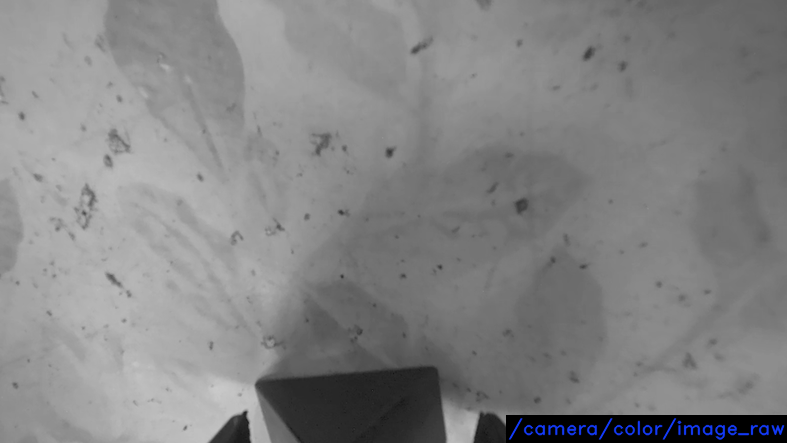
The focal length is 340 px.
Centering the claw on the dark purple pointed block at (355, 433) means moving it zero centimetres to the left and one centimetre up.
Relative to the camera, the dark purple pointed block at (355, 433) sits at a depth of eight centimetres.
